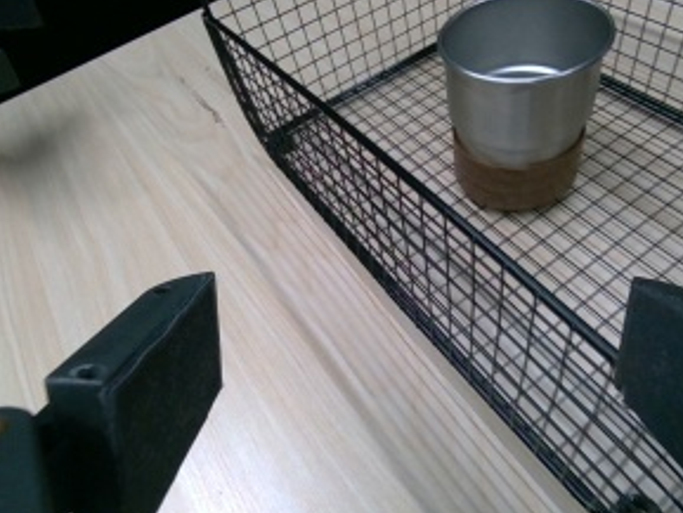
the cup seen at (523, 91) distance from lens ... 21 cm
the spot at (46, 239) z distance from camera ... 36 cm
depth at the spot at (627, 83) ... 33 cm
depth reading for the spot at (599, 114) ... 32 cm
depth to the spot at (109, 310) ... 31 cm
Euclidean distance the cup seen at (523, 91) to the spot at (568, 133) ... 4 cm
